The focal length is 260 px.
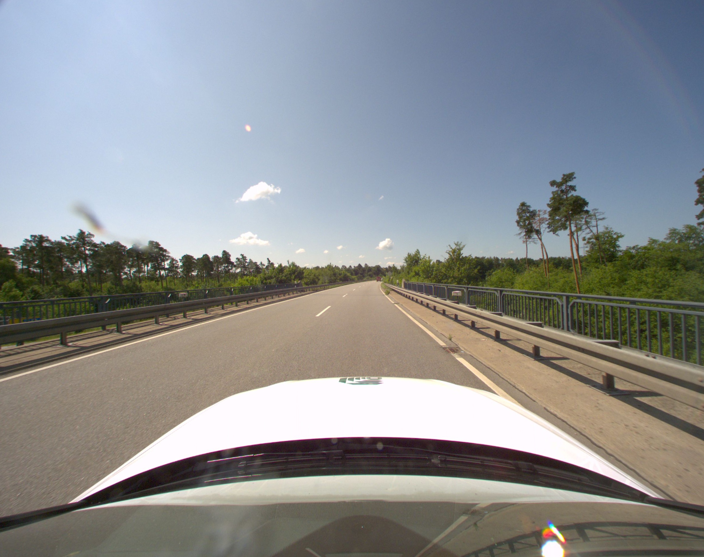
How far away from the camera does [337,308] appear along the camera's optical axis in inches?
540

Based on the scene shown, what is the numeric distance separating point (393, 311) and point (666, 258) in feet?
211

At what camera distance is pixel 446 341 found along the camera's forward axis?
6400 millimetres

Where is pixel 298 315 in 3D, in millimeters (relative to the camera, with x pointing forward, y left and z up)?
(11239, 2501, -1603)

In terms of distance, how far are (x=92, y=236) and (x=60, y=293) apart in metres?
15.1

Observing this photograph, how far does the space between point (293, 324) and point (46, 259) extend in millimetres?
96689

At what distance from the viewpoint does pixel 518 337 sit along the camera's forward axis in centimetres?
444

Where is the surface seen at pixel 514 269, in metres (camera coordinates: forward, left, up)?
(58.33, -34.76, 1.59)

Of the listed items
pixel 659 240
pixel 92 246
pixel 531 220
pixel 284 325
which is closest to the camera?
pixel 284 325

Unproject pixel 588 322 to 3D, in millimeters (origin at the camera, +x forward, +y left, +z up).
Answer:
(4616, -4068, -781)

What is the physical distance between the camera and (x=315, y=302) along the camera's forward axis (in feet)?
56.7

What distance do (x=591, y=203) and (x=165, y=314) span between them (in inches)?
2041

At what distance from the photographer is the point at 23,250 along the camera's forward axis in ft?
213

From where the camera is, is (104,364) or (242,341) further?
(242,341)

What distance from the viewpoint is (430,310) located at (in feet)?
37.1

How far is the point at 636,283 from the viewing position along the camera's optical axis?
33169 mm

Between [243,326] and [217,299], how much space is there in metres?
3.85

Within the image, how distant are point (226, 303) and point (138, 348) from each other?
254 inches

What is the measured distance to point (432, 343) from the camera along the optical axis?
6272 mm

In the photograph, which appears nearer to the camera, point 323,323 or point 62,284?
point 323,323

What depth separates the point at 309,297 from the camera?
73.9 ft

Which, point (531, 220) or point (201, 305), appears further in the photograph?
point (531, 220)

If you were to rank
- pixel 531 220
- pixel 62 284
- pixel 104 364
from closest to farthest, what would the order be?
pixel 104 364
pixel 531 220
pixel 62 284
